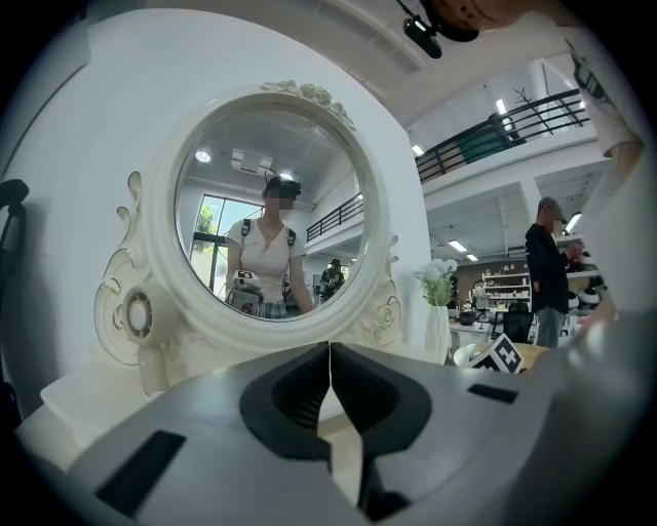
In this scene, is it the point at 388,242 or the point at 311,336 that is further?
the point at 388,242

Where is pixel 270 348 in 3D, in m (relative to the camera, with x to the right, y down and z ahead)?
(-0.094, 0.137, 0.227)

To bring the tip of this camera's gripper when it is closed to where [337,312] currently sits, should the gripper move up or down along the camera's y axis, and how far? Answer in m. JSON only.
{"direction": "down", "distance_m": 0.042}

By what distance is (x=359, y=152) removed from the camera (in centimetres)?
41.1

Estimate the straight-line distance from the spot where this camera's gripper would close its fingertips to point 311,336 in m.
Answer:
0.176

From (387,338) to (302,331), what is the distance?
251mm

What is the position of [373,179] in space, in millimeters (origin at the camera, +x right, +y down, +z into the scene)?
(131, -250, 412)

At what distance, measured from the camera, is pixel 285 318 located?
0.274 meters

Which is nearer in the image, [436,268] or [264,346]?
[264,346]

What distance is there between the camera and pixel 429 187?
2.319 m

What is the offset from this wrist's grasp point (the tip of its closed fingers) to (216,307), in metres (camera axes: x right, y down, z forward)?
(-0.177, 0.011, 0.089)

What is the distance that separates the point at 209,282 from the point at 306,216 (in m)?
0.247

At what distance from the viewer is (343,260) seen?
374 millimetres

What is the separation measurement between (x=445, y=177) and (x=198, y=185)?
10.477 feet

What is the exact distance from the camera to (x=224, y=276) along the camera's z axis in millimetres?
246

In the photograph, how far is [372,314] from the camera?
0.357 meters

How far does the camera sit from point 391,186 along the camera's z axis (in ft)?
1.776

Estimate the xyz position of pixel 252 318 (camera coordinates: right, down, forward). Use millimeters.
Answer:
(-127, 91, 236)

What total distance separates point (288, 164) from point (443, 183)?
2.894m

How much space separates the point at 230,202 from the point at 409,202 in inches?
25.95

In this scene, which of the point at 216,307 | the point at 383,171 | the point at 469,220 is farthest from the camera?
the point at 469,220

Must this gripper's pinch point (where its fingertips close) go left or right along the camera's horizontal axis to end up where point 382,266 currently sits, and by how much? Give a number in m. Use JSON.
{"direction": "right", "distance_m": 0.129}

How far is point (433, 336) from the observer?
0.373 m

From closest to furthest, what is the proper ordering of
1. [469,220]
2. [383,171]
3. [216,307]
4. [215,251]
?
[216,307] → [215,251] → [383,171] → [469,220]

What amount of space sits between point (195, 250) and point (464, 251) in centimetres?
628.6

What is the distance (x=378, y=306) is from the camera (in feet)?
1.197

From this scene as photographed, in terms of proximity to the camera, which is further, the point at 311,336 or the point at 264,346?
the point at 311,336
